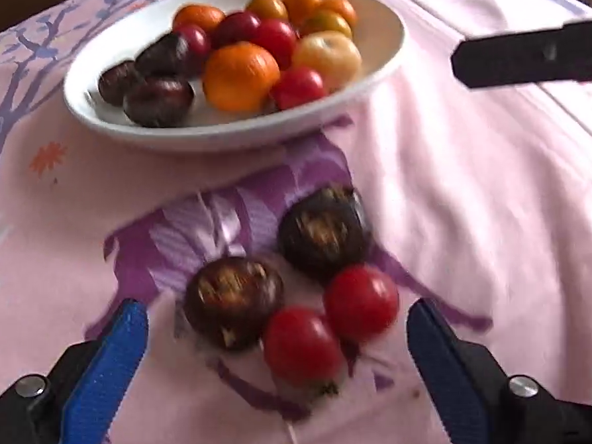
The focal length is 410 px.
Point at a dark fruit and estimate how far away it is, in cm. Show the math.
Position in the image: (236, 294)
Edge pixels: (205, 337), (259, 260)
Apparent size = √((259 - 205)² + (337 - 260)²) = 94 px
Actual size ≈ 3.8 cm
Depth = focal length × actual size / apparent size = 410 × 3.8 / 94 = 16.6 cm
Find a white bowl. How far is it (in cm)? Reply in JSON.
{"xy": [240, 129], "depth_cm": 19.7}
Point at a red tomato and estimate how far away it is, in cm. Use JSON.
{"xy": [361, 300], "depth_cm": 14.4}
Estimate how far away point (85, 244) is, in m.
0.206
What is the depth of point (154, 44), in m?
0.247
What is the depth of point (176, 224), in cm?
21.0
